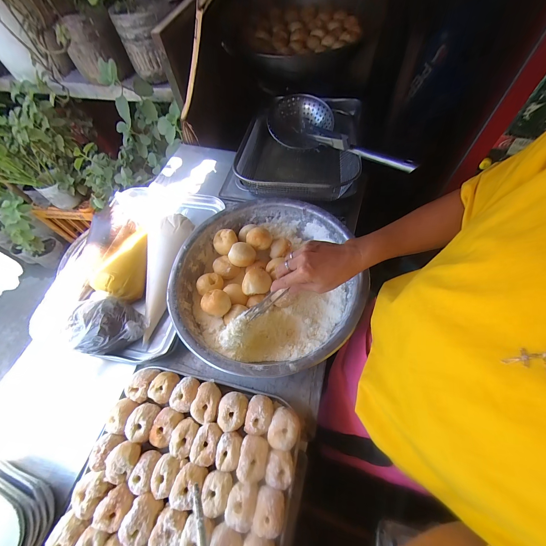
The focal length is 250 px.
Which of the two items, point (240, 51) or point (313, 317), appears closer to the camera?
point (313, 317)

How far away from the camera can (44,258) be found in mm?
1482

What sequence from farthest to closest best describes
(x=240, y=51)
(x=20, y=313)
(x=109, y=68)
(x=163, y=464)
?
(x=20, y=313)
(x=109, y=68)
(x=240, y=51)
(x=163, y=464)

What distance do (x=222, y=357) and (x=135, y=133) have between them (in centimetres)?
105.2

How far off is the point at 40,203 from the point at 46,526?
1488mm

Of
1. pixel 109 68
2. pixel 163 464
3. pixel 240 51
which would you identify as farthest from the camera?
pixel 109 68

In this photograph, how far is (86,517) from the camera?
326 mm

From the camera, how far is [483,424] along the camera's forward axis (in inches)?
6.75

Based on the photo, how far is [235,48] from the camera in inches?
24.65

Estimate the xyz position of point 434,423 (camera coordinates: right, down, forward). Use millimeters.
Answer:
(138, 129, 206)

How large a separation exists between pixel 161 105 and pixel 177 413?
3.704 feet

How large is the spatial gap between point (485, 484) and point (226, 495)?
30.1 cm

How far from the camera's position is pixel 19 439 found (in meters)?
0.414

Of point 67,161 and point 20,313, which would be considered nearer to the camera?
point 67,161

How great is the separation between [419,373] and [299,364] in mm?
158

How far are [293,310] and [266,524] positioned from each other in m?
0.291

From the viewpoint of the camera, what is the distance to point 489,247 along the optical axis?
0.200m

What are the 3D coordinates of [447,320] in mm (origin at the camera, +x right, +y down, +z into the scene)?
(152, 42, 213)

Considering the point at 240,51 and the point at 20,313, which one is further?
the point at 20,313

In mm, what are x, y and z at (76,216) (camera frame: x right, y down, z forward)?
(-1029, -291, 1340)

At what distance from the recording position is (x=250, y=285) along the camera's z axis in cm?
42.9

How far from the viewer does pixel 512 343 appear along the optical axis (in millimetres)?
167

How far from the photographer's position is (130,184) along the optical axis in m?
1.064
